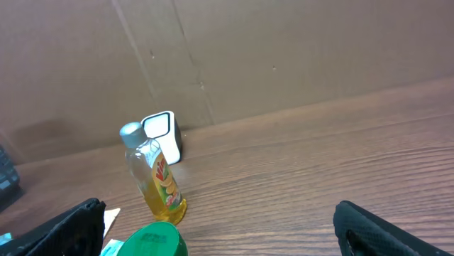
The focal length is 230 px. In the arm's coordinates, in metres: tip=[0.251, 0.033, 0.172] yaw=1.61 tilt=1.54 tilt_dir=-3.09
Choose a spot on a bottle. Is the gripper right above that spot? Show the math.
Bottle: at (150, 171)
Going straight down, the gripper lands: below the image
Offset right in the image ≈ -0.134 m
Offset up in the image ≈ 0.185 m
Image right, in the arm's axes = (cos(yaw), sin(yaw)) = (cos(1.61), sin(1.61)) = (-0.039, 0.999)
Image up, in the arm's axes = (-sin(yaw), cos(yaw)) = (-0.999, -0.039)
Move = offset right × image right + offset up × image up = -0.134 × (-0.039, 0.999) + 0.185 × (-0.999, -0.039) = (-0.180, -0.141) m
New position = tip + move = (0.251, 0.033) + (-0.180, -0.141) = (0.071, -0.108) m
Distance to move = √((-0.180)² + (-0.141)²) = 0.229 m
Lined up (within 0.02 m)? 0.229 ≥ 0.02, so no
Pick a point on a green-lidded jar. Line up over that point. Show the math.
Green-lidded jar: at (157, 241)
Going straight down, the gripper lands: below the image
Offset right in the image ≈ -0.101 m
Offset up in the image ≈ 0.082 m
Image right, in the arm's axes = (cos(yaw), sin(yaw)) = (cos(1.61), sin(1.61)) = (-0.039, 0.999)
Image up, in the arm's axes = (-sin(yaw), cos(yaw)) = (-0.999, -0.039)
Move = offset right × image right + offset up × image up = -0.101 × (-0.039, 0.999) + 0.082 × (-0.999, -0.039) = (-0.078, -0.104) m
New position = tip + move = (0.251, 0.033) + (-0.078, -0.104) = (0.173, -0.071) m
Distance to move = √((-0.078)² + (-0.104)²) = 0.130 m
Lined up before moving (within 0.02 m)? 0.130 ≥ 0.02, so no
